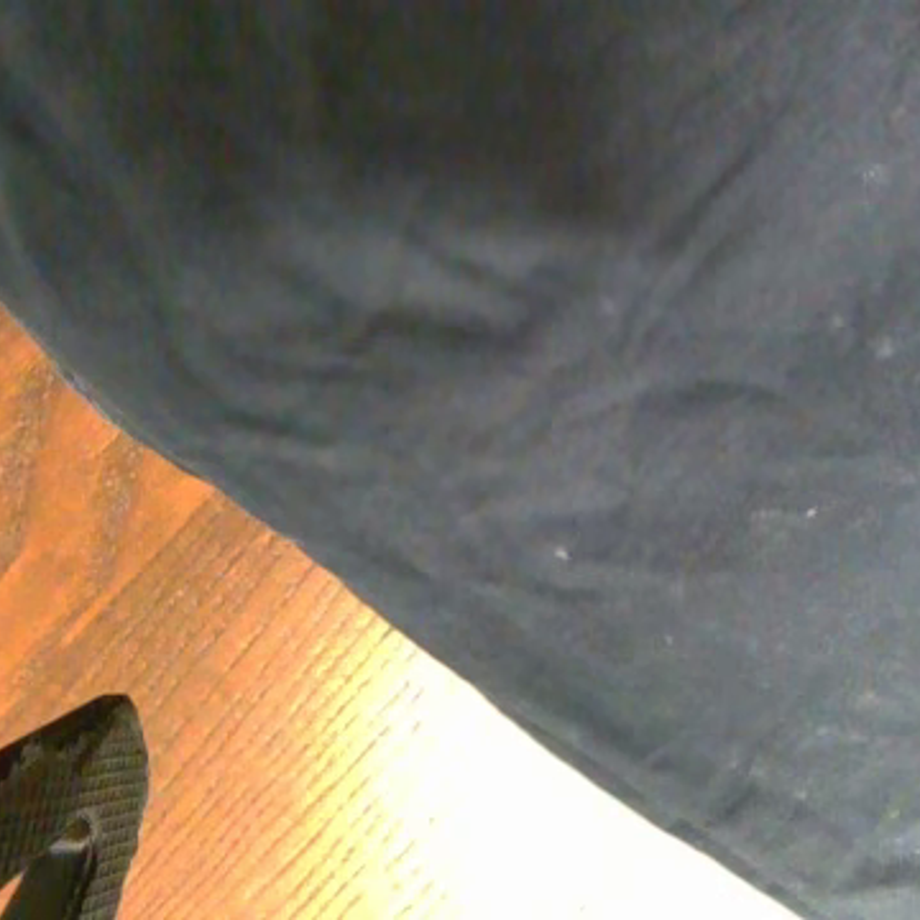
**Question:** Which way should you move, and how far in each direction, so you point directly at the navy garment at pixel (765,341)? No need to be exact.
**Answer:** The horizontal and vertical correction to target the navy garment at pixel (765,341) is 2 in to the right and 1 in up.

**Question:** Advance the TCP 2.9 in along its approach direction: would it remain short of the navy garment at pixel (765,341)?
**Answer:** yes

